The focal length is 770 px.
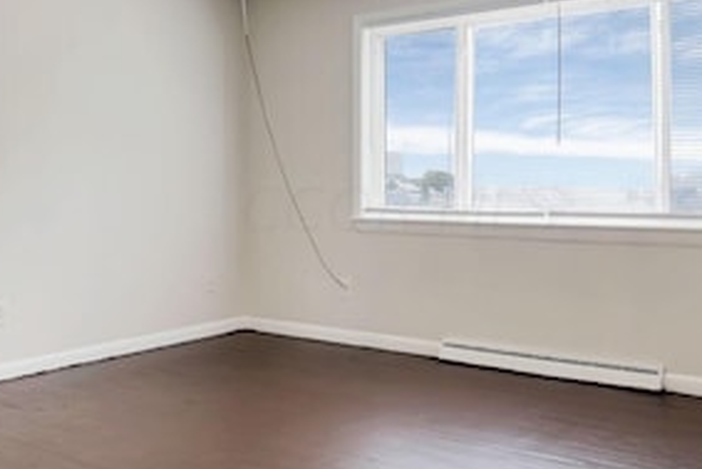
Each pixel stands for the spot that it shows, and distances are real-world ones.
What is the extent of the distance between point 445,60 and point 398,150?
0.64 metres

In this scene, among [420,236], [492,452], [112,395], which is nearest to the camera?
[492,452]

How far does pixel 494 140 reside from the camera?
4.40m

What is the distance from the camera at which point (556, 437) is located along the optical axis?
10.1ft

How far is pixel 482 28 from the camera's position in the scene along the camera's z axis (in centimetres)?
443

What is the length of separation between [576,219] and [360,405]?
152cm

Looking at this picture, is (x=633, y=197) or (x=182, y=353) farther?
(x=182, y=353)

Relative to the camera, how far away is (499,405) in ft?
11.6

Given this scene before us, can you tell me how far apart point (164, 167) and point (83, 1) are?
42.7 inches

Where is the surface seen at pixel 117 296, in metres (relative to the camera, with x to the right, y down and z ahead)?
(-1.38, 0.36, 4.71)

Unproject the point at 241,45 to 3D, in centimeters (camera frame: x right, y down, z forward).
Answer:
(-74, -131, 532)

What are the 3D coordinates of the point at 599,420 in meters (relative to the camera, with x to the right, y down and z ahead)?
(1.07, 0.80, 3.27)

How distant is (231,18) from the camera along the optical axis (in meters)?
5.27

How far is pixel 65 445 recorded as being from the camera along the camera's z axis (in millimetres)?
3116

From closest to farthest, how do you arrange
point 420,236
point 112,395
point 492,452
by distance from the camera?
point 492,452, point 112,395, point 420,236

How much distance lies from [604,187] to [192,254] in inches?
105

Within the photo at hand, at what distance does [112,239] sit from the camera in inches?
184

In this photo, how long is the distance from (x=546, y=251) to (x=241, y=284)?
2.30 meters

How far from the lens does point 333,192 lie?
4991mm

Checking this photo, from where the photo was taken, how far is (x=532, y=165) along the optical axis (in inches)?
167

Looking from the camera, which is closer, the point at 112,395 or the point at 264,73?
the point at 112,395

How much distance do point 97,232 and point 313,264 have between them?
1.36m

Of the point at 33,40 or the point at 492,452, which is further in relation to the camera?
the point at 33,40
